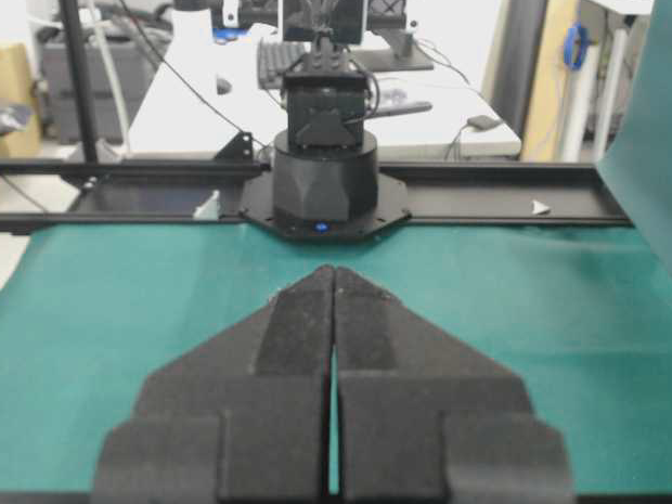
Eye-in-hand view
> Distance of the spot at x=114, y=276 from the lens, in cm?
70.0 cm
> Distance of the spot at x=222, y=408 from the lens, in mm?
85 mm
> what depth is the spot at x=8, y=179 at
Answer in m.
0.917 m
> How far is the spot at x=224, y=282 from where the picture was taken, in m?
0.698 m
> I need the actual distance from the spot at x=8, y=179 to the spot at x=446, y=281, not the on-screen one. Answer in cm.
58.9 cm
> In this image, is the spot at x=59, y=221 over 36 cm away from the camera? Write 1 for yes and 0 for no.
1
